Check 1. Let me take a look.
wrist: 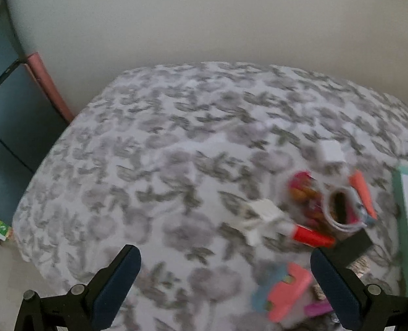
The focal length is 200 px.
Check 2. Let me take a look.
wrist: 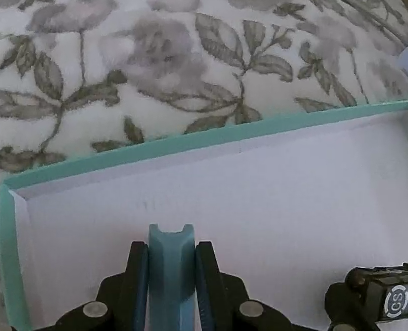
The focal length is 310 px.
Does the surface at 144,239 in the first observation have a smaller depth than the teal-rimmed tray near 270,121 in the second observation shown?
no
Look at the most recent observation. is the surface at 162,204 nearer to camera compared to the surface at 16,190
no
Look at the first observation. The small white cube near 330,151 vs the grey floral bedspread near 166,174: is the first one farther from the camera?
no
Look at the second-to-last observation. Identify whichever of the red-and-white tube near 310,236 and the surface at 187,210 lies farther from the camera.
the surface at 187,210
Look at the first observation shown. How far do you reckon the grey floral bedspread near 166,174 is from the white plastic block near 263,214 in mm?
roughly 179 mm
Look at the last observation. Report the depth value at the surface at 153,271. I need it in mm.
roughly 109 mm
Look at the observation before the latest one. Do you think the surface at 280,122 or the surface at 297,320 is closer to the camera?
the surface at 297,320
